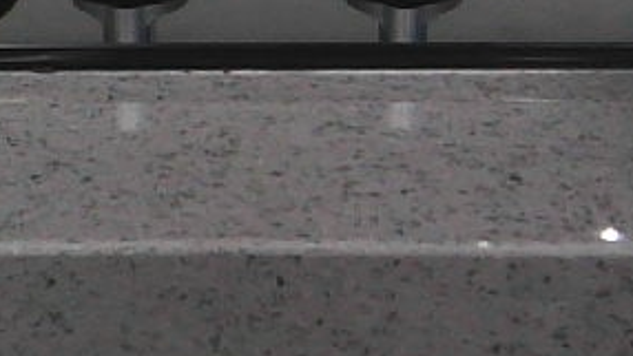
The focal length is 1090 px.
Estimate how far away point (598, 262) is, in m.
0.233
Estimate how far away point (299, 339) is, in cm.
24.2
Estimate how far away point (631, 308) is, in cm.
23.7
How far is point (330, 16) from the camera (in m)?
0.858
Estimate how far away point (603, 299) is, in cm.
23.6
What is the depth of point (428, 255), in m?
0.232
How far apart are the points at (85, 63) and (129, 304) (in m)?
0.094
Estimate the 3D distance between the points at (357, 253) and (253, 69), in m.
0.091
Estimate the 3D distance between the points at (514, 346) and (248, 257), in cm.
6.3
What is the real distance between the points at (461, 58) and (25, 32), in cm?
60.4
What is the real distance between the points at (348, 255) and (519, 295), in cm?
3.8
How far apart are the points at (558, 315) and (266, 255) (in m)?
0.065
